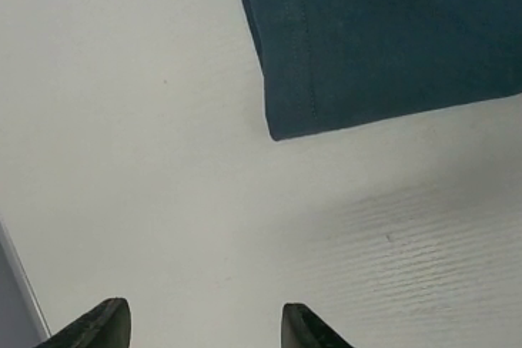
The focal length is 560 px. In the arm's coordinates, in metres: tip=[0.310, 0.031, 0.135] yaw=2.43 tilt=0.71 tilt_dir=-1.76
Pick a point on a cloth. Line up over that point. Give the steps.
Cloth: pixel (394, 6)
Going straight down, the gripper lands at: (319, 216)
Gap right in the image: about 0.028 m
Gap up in the image: about 0.087 m
Image right, in the arm's axes = (cos(yaw), sin(yaw)) = (cos(2.43), sin(2.43)) = (-0.757, 0.653)
Image up, in the arm's axes = (-sin(yaw), cos(yaw)) = (-0.653, -0.757)
Move = gap right * image right + gap up * image up = 0.028 * (-0.757, 0.653) + 0.087 * (-0.653, -0.757) = (-0.078, -0.048) m
New position = tip + move = (0.310, 0.031) + (-0.078, -0.048) = (0.232, -0.017) m
Length of the move = sqrt((-0.078)^2 + (-0.048)^2) = 0.092 m
Lined up before moving (within 0.02 m)? 0.092 >= 0.02, so no
